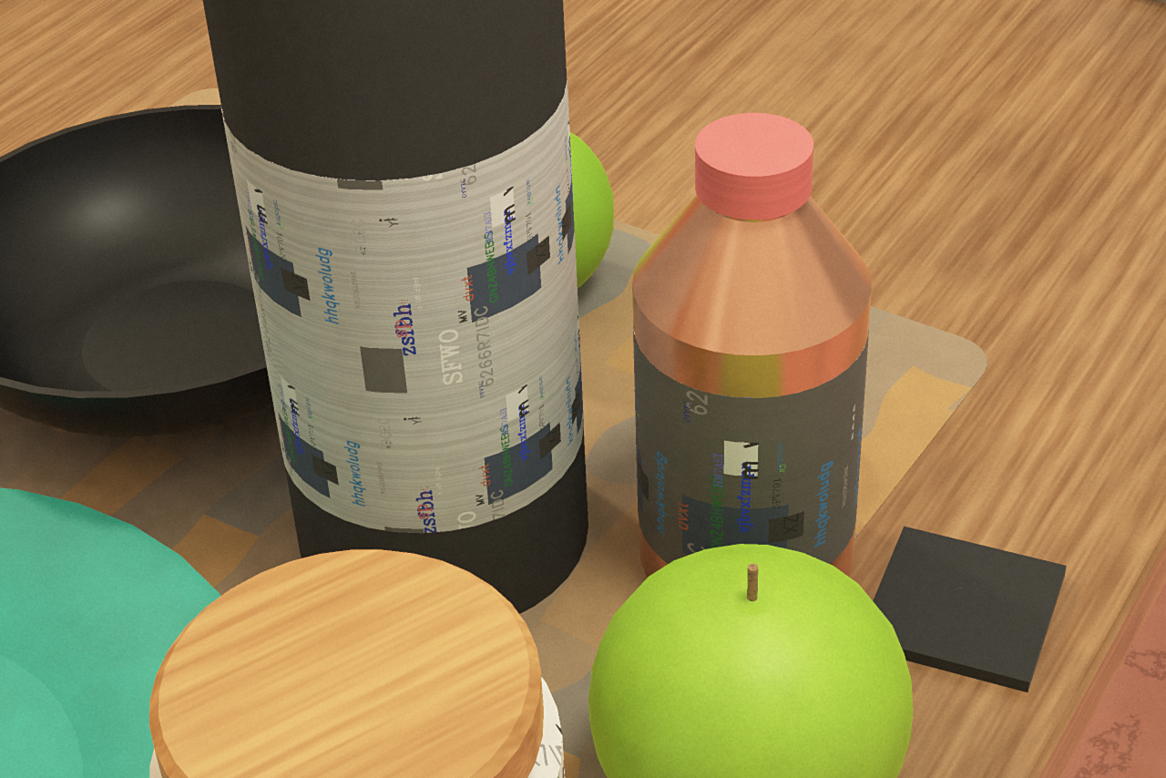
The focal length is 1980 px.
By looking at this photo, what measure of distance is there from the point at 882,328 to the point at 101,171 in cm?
28.3

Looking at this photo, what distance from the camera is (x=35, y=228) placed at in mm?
699

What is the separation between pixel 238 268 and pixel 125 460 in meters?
0.100

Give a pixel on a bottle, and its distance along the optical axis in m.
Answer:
(750,358), 0.506 m

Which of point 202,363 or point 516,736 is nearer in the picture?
point 516,736

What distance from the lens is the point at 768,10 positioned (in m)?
0.848

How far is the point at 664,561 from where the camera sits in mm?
568

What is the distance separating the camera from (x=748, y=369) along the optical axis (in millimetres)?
509

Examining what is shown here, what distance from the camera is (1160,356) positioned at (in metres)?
0.656

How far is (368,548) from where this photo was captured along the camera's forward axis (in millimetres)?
553

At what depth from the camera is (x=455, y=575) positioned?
1.259 ft

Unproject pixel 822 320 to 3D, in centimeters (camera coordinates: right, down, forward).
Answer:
(6.1, -1.8, 50.9)

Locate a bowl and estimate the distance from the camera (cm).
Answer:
(127, 279), 70.3 cm

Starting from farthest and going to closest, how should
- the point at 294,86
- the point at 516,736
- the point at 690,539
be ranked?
the point at 690,539
the point at 294,86
the point at 516,736

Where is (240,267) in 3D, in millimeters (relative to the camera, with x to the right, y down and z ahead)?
(-122, -43, 706)

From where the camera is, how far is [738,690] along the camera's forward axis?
45.8 cm

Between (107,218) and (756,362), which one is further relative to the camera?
(107,218)

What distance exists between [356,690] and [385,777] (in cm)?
2.2

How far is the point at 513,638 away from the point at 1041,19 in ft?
1.789
